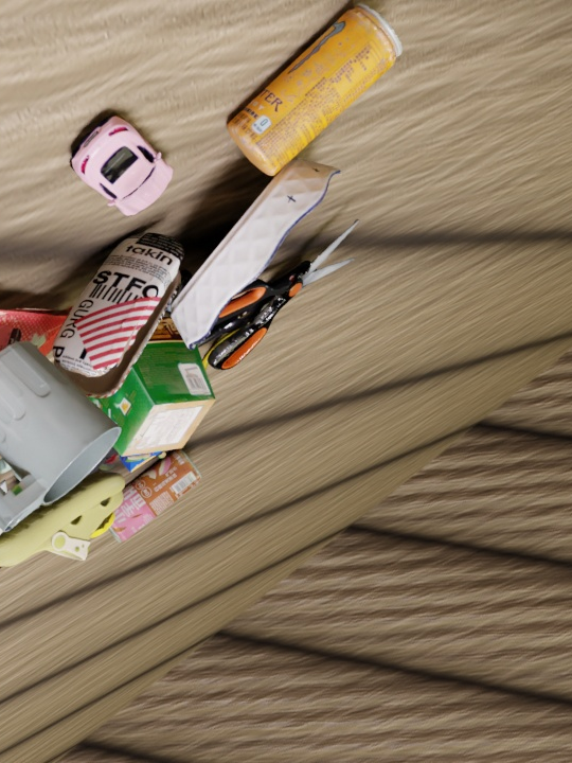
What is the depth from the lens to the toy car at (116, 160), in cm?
74.0
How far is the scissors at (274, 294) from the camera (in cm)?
107.4
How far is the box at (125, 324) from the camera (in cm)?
82.4
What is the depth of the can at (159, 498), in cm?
134.0
